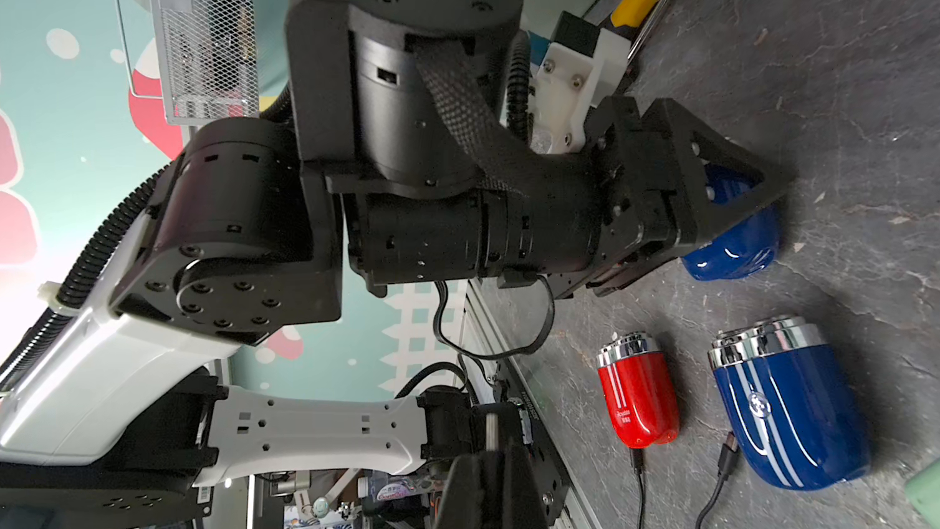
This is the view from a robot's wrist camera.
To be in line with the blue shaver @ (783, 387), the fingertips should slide 13.4 centimeters right.
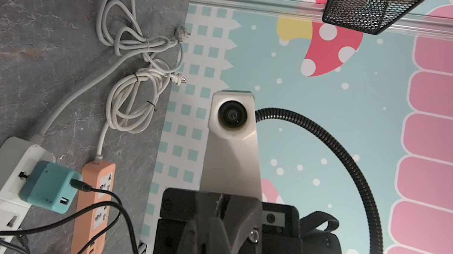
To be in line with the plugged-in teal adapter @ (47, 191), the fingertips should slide 15.8 centimeters left.
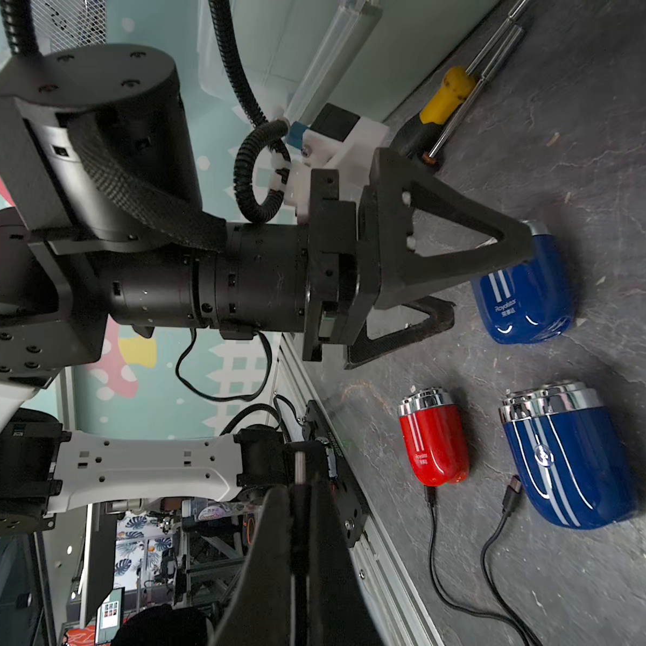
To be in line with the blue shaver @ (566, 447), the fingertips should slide 14.4 centimeters right.
